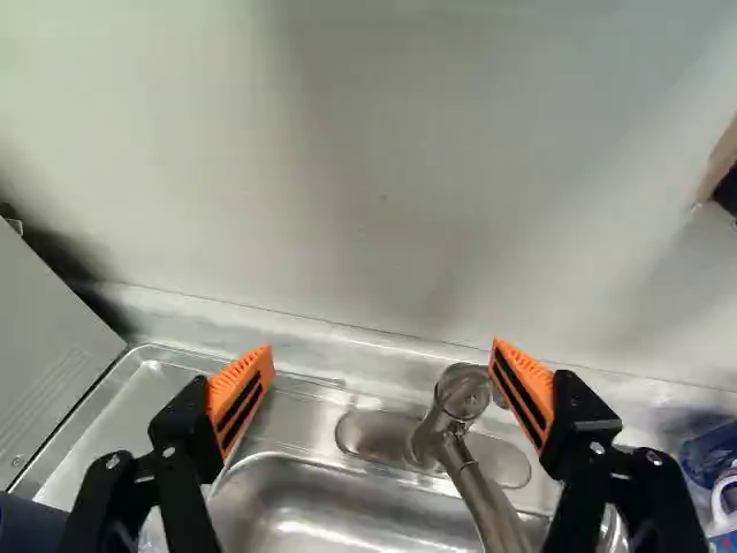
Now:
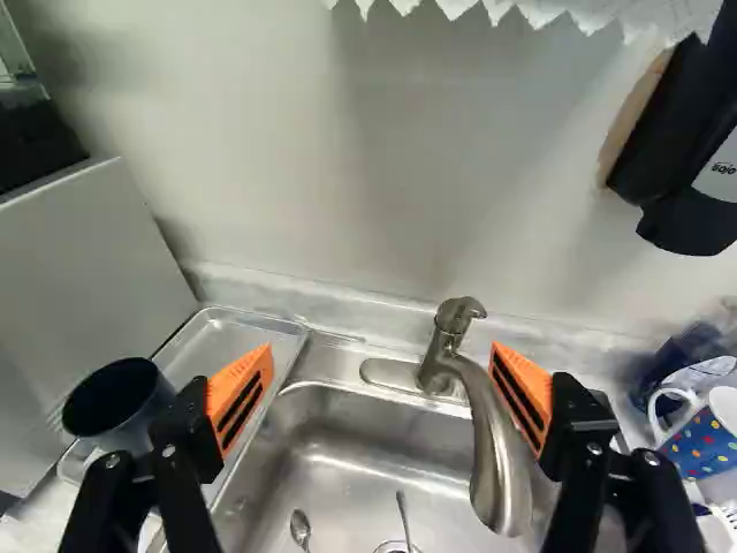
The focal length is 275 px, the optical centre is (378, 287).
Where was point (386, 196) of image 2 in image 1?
[363, 208]
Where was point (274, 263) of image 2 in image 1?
[220, 290]
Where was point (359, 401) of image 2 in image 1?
[333, 474]
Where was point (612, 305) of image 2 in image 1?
[674, 353]
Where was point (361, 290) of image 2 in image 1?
[336, 325]
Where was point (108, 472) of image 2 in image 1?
on the gripper
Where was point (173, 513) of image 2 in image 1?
on the gripper
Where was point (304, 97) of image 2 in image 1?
[213, 45]
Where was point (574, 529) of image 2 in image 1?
on the gripper
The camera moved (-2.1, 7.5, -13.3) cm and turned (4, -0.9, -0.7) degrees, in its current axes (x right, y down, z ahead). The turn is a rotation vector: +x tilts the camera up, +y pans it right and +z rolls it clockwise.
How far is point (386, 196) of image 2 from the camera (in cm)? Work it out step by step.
Same point in image 1: (363, 208)
Lens distortion: small
With the camera's turn undone = (363, 208) rotated by (-4, 0.9, 0.7) degrees = (368, 228)
Parallax in y = 228 - 196 = 32 px
Pixels from centre = 228 - 287 = -59 px
Depth = (focal length * move down - pixels from centre * move ahead) / parallax = (275 * 7.5 - (-59) * (-13.3)) / 32 = (2062.5 - 784.7) / 32 = 1277.8 / 32 = 39.9 cm
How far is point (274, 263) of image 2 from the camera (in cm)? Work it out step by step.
Same point in image 1: (220, 290)
Lens distortion: small
With the camera's turn undone = (220, 290) rotated by (-4, 0.9, 0.7) degrees = (225, 307)
Parallax in x = 225 - 274 = -49 px
Pixels from centre = 225 - 378 = -153 px
Depth = (focal length * move right - pixels from centre * move ahead) / parallax = (275 * (-2.1) - (-153) * (-13.3)) / (-49) = (-577.5 - 2034.9) / (-49) = -2612.4 / (-49) = 53.3 cm
